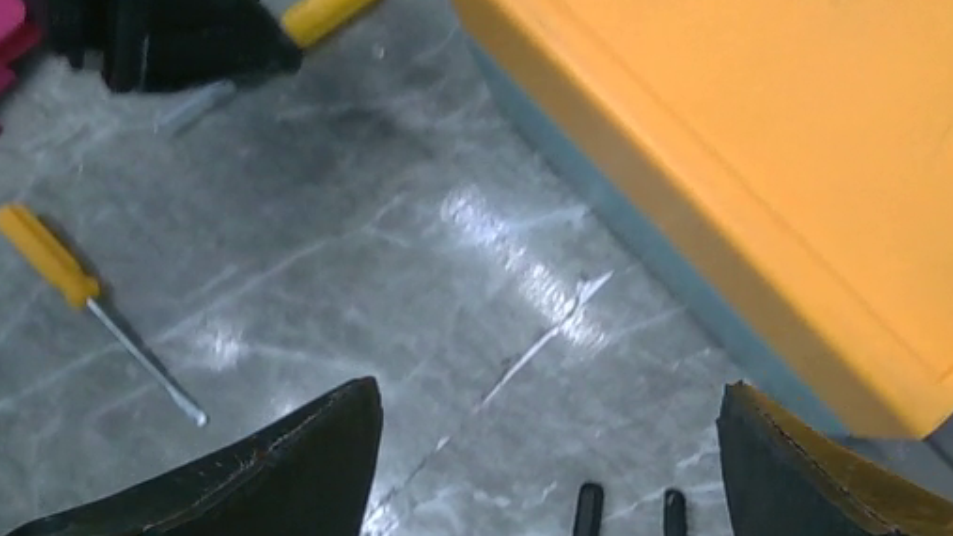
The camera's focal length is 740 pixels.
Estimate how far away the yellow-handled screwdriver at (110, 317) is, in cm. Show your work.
Actual span ≈ 15.4 cm
Edges: (0, 207), (204, 411)
Span in the image = √((204 − 0)² + (411 − 207)²) = 288 px
Distance from the camera = focal length × actual span ÷ span in the image = 740 × 15.4 ÷ 288 = 39.6 cm
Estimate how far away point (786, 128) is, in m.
0.226
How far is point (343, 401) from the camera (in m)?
0.128
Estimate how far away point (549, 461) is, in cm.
36.0
